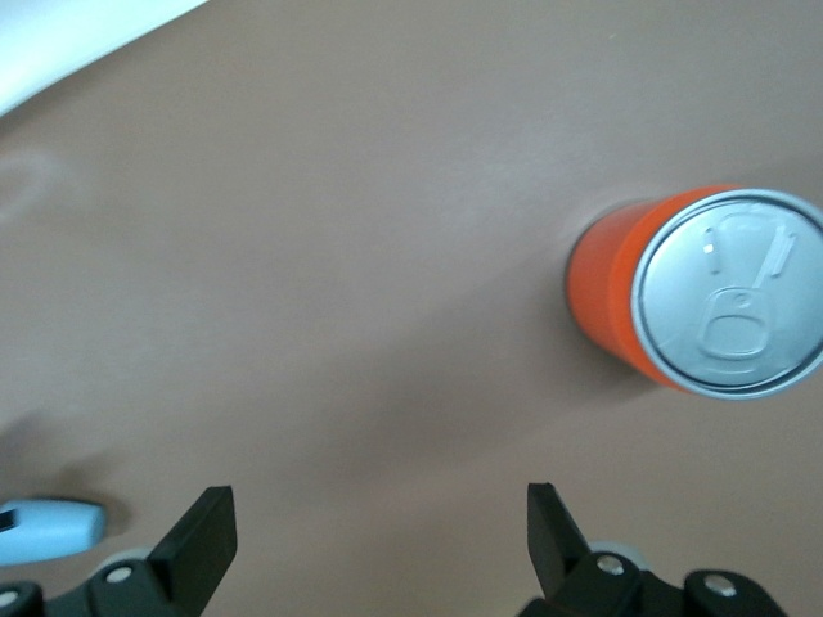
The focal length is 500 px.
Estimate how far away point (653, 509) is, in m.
0.614
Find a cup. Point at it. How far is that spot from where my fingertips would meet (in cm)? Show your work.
Where the fingertips would meet: at (381, 491), depth ≈ 16.4 cm
Cup: at (45, 530), depth ≈ 63.3 cm
Forward = object depth − fingertip depth = 63.3 − 16.4 = 46.9 cm
Right of the fingertips ≈ -46.3 cm
Down from the fingertips ≈ 22.2 cm
Total distance = √(forward² + right² + down²) = √(46.9² + (-46.3)² + 22.2²) = 69.5 cm
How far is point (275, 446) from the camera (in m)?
0.648
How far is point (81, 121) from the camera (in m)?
0.614
